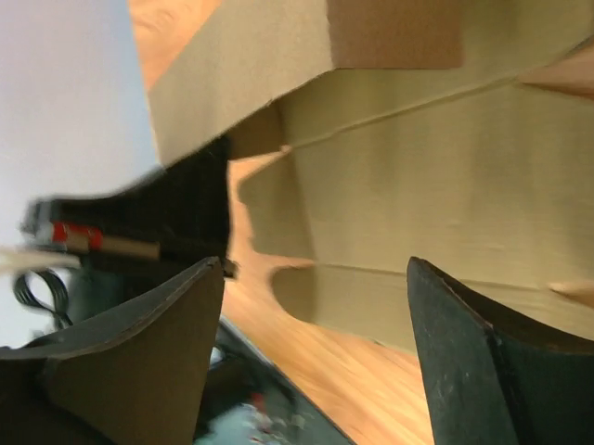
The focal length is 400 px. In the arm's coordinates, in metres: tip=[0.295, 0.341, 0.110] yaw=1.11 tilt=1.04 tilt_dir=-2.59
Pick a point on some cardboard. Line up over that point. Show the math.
Cardboard: at (445, 166)
Where the gripper would land: (460, 212)
Gap right in the picture ~ -0.012 m
Gap up in the picture ~ 0.021 m
Picture right, in the arm's axes = (cos(yaw), sin(yaw)) = (cos(1.11), sin(1.11)) = (0.445, 0.896)
Picture up, in the arm's axes = (-sin(yaw), cos(yaw)) = (-0.896, 0.445)
Move = gap right * picture right + gap up * picture up = -0.012 * (0.445, 0.896) + 0.021 * (-0.896, 0.445) = (-0.024, -0.001) m
Goal = tip + move = (0.295, 0.341) + (-0.024, -0.001) = (0.271, 0.340) m
Distance to move = sqrt((-0.024)**2 + (-0.001)**2) = 0.024 m
Lined up already (within 0.02 m)? 0.024 >= 0.02, so no
